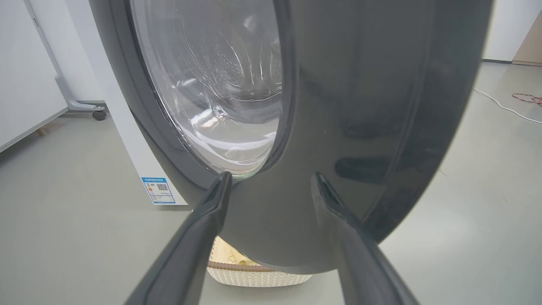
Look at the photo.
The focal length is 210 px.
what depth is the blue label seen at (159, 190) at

around 567 millimetres

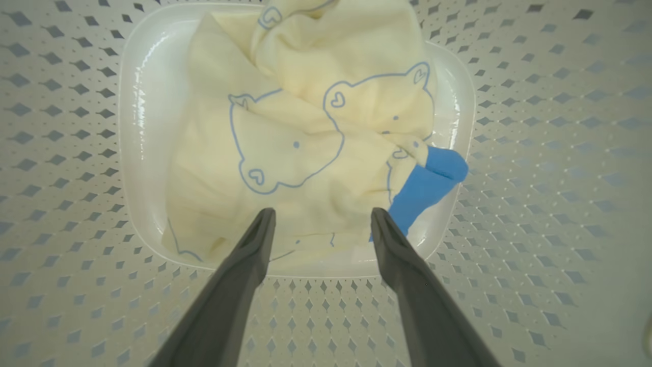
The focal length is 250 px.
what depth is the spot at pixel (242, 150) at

around 123 millimetres

